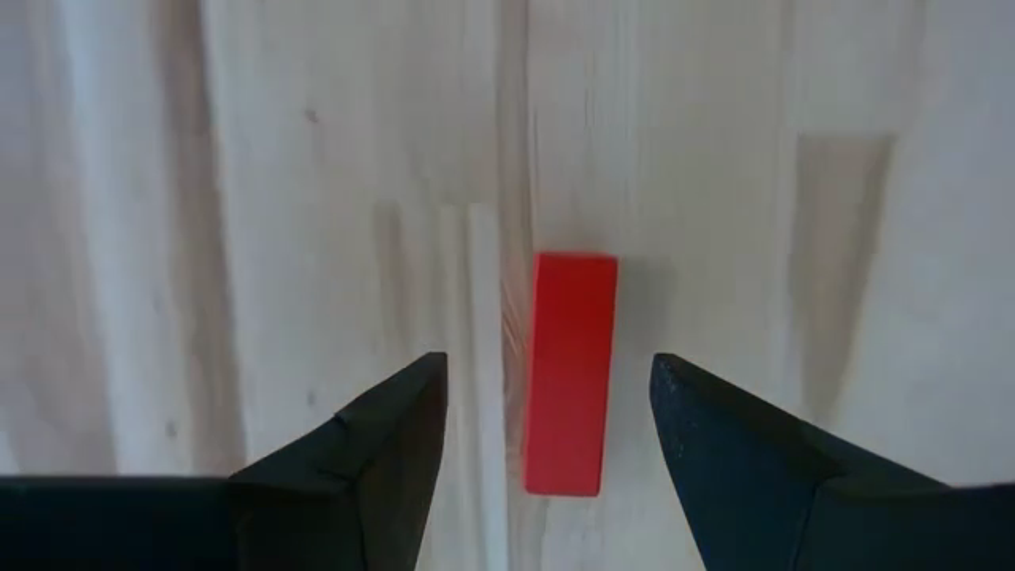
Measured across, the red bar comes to 0.9 inches.
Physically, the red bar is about 2.7 inches in length.
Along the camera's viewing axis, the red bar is 5.6 inches out.
